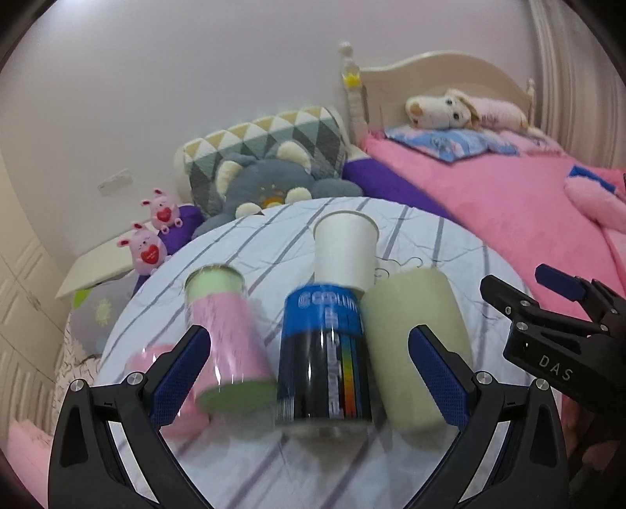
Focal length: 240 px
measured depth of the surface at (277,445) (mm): 145
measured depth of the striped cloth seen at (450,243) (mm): 270
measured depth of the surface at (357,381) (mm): 133
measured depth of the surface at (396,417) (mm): 116
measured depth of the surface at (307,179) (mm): 826
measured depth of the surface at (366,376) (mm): 146
